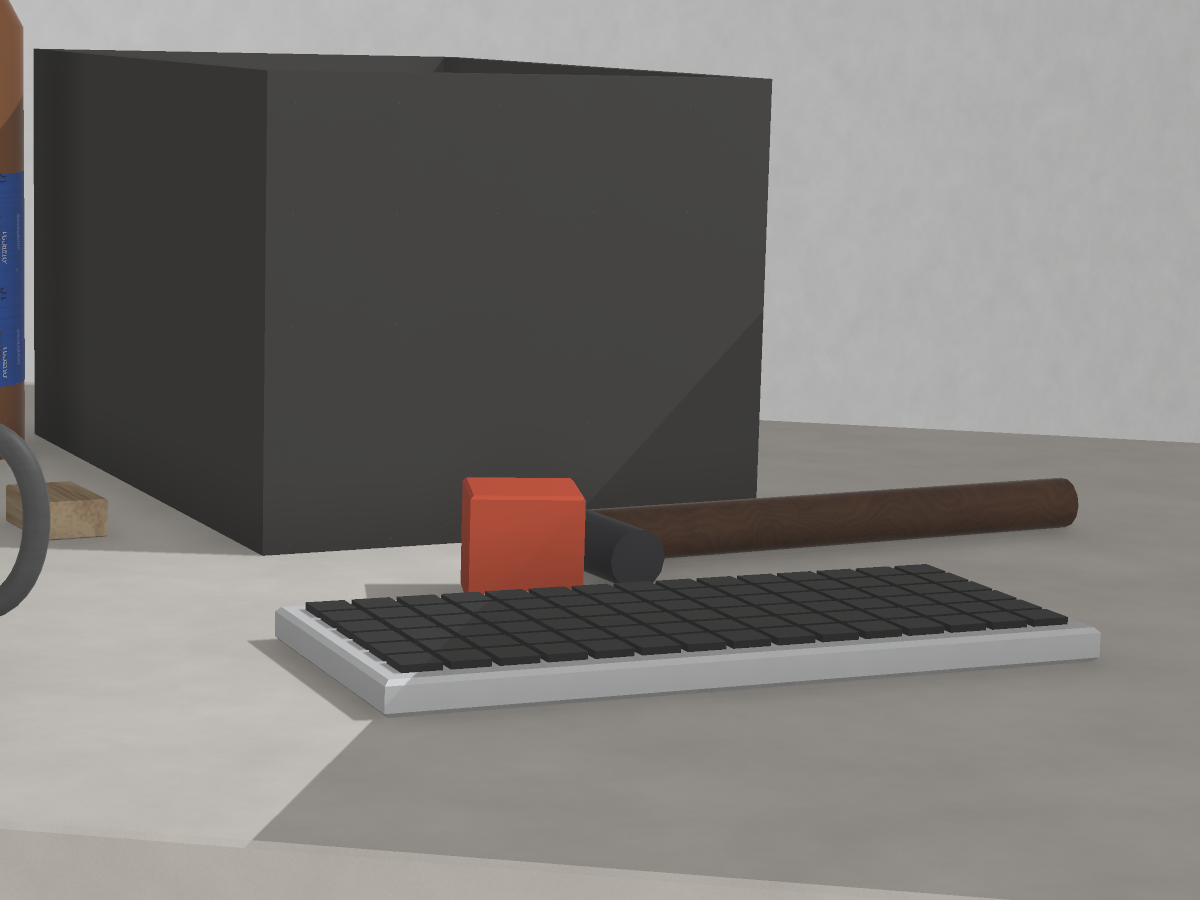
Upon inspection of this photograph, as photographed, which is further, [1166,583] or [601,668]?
[1166,583]

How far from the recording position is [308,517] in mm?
1285

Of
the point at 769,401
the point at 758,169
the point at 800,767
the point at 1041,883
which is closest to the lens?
the point at 1041,883

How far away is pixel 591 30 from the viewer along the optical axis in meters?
5.007

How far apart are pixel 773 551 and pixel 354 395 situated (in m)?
0.212

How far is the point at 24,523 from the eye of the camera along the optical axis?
40.37 inches

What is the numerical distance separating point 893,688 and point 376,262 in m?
0.355

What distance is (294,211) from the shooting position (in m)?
1.259

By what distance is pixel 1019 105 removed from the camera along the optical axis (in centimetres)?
564.6

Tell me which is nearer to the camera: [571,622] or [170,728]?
[170,728]

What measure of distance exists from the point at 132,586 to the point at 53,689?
0.605 feet

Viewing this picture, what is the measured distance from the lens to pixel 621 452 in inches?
53.32

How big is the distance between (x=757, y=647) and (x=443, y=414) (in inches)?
11.68

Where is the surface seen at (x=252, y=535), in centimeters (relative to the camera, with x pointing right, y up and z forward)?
(-16.0, -3.9, 128.9)

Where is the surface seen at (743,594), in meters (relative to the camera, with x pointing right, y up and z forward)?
(0.059, -0.059, 1.141)

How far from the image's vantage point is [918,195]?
5.522 meters

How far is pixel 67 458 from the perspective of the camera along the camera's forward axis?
1.530 metres
